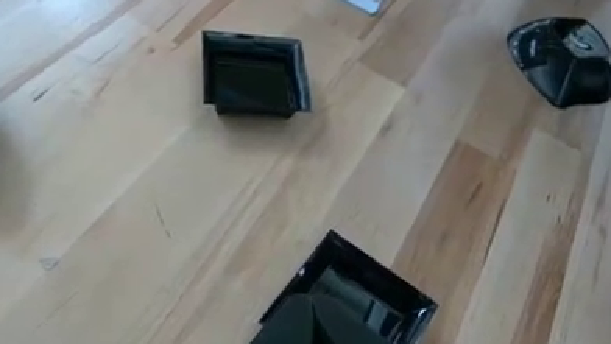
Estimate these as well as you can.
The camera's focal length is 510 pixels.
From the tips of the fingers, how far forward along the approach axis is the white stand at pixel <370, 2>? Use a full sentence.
Depth-wise, along the approach, the white stand at pixel <370, 2> lies in front of the fingers by 32.1 cm.
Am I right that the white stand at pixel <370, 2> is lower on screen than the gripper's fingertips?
No.
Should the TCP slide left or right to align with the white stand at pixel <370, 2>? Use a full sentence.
To bring the tool in line with the white stand at pixel <370, 2>, nudge it right.
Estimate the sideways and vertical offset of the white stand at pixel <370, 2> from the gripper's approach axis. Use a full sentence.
The in-plane displacement from the gripper axis to the white stand at pixel <370, 2> amounts to 6.3 cm to the right and 9.1 cm up.
